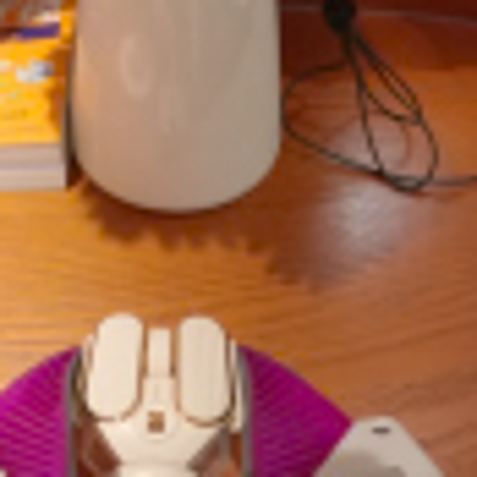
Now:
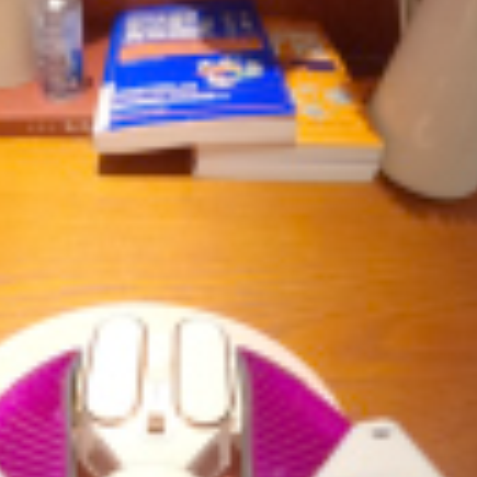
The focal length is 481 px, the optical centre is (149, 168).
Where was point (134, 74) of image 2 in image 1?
out of view
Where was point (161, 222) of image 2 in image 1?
out of view
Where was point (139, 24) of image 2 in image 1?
out of view
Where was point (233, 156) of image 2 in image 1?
out of view
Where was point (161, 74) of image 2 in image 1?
out of view
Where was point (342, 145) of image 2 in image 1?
out of view
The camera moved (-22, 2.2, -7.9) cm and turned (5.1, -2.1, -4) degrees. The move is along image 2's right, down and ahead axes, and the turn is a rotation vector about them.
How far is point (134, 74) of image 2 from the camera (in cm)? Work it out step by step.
Same point in image 1: out of view, so can't triangulate
Estimated depth ≈ 38.9 cm
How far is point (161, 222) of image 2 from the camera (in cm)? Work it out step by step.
Same point in image 1: out of view, so can't triangulate
Estimated depth ≈ 33.7 cm
